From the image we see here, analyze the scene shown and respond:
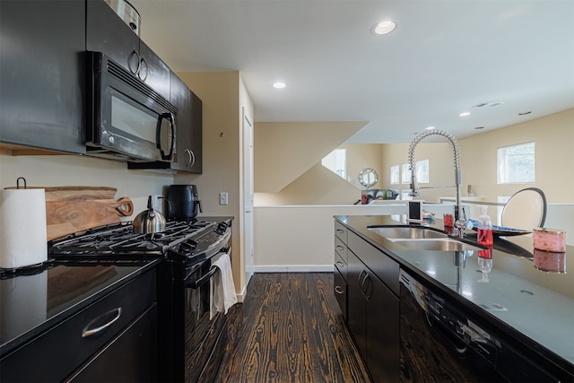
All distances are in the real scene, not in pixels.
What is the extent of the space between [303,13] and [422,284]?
1750 mm

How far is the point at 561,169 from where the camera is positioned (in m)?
3.94

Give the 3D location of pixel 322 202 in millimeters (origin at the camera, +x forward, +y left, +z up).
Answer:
(5891, -844, -256)

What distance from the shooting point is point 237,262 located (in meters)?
2.47

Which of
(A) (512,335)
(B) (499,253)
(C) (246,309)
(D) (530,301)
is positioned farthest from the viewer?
(C) (246,309)

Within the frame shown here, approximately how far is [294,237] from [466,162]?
510 centimetres

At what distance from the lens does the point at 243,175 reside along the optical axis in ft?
8.71

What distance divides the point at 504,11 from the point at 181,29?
2.25 m

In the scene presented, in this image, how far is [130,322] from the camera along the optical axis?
0.90 metres

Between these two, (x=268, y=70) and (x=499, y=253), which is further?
(x=268, y=70)

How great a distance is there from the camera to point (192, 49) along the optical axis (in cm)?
211

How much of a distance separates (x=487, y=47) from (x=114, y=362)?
3143 mm

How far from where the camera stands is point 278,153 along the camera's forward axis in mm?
4312

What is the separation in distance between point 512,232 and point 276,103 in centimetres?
283

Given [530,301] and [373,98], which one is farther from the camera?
[373,98]

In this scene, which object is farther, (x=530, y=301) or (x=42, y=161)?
(x=42, y=161)

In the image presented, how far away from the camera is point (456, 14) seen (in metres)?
1.68

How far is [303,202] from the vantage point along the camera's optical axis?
589 centimetres

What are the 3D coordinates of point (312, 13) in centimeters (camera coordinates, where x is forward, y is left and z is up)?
(166, -17, 119)

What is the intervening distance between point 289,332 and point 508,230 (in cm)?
169

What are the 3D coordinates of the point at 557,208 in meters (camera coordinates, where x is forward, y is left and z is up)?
(3.31, -3.62, -0.23)

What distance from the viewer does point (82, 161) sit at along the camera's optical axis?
1.44m

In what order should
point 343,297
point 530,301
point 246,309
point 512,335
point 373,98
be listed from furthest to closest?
1. point 373,98
2. point 246,309
3. point 343,297
4. point 530,301
5. point 512,335
